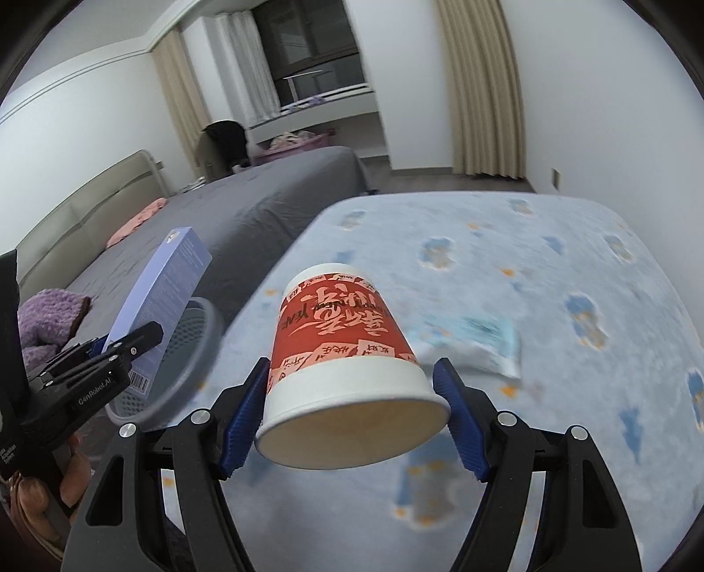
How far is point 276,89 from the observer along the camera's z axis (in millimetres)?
2292

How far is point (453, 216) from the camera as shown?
45.0cm

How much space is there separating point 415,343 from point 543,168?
1.51m

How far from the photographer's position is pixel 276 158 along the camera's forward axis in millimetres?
2208

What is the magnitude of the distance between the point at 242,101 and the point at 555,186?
112.24 inches

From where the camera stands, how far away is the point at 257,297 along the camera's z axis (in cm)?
39.9

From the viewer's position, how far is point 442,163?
5.976 feet

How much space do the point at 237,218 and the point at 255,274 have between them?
0.17 metres

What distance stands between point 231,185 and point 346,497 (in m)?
1.37

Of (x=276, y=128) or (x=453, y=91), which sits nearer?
(x=453, y=91)

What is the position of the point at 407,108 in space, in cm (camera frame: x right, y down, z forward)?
(39.3, -141.9, 160.1)

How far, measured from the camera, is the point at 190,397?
27.4cm

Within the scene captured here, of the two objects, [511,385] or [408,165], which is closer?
[511,385]

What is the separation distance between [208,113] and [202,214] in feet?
7.24

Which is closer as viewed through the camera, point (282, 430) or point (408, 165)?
point (282, 430)

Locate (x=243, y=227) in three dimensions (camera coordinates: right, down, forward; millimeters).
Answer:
(-310, -206, 699)

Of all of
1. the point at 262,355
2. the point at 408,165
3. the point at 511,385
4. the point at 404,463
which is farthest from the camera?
the point at 408,165

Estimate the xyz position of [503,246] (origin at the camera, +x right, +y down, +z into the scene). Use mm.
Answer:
(223, -80, 355)

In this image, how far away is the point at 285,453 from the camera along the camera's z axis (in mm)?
86

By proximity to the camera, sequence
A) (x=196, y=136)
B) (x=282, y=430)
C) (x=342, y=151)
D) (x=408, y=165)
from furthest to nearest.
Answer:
1. (x=196, y=136)
2. (x=408, y=165)
3. (x=342, y=151)
4. (x=282, y=430)

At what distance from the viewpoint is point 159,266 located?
0.593 ft

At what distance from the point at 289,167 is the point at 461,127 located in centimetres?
126.5

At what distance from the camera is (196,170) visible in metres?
2.46
